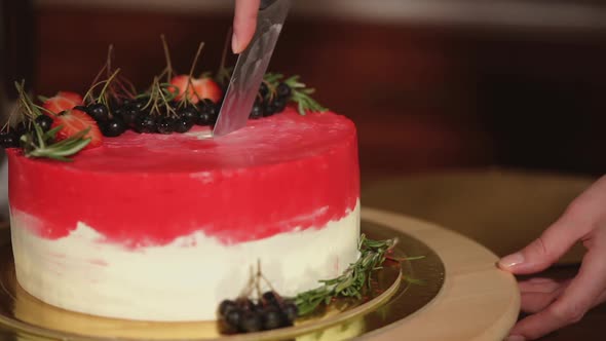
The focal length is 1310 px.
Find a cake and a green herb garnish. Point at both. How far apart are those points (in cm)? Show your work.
Cake: at (186, 216), depth ≈ 70.9 cm
Green herb garnish: at (348, 277), depth ≈ 75.7 cm
Difference in the image plane ≈ 9.7 cm
Depth difference = 75.7 − 70.9 = 4.8 cm
Distance = √(difference in the image plane² + depth difference²) = √(9.7² + 4.8²) = 10.8 cm
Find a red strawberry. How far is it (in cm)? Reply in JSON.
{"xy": [197, 88], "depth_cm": 84.1}
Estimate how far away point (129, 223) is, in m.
0.71
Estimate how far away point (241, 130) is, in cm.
80.0
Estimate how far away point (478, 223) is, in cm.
104.5
